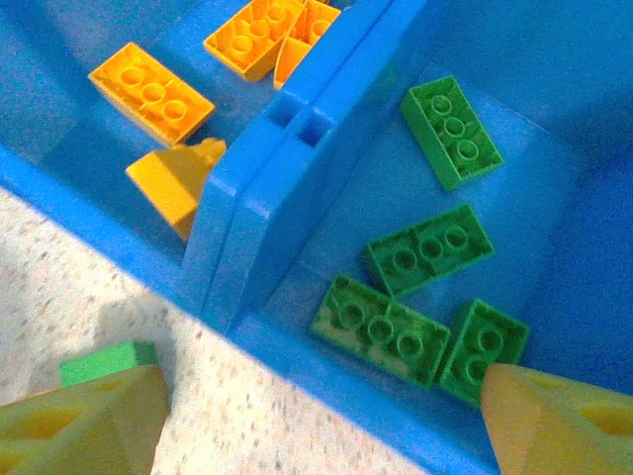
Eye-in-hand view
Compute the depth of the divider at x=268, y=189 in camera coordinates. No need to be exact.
Maybe 11 cm.
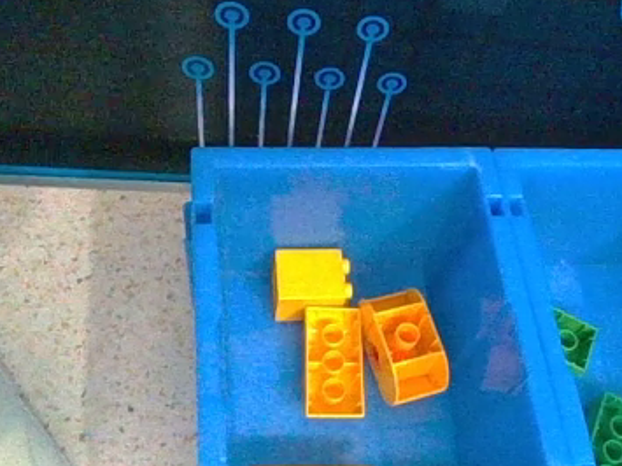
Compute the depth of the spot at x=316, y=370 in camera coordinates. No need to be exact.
Maybe 38 cm.
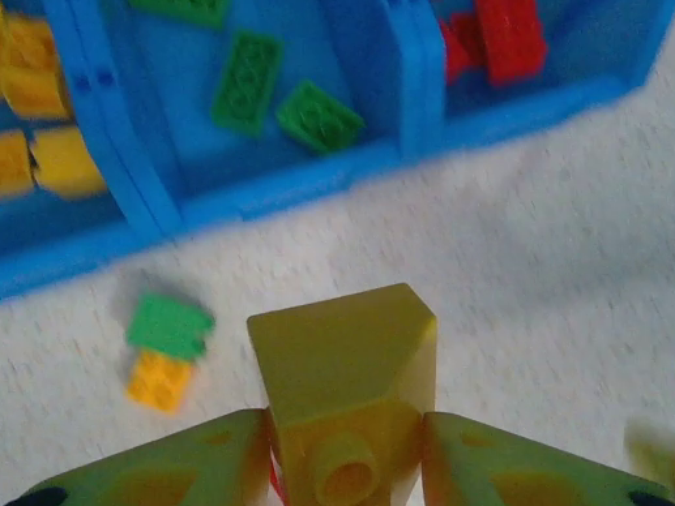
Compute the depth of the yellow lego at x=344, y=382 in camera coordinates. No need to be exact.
Maybe 8 cm.
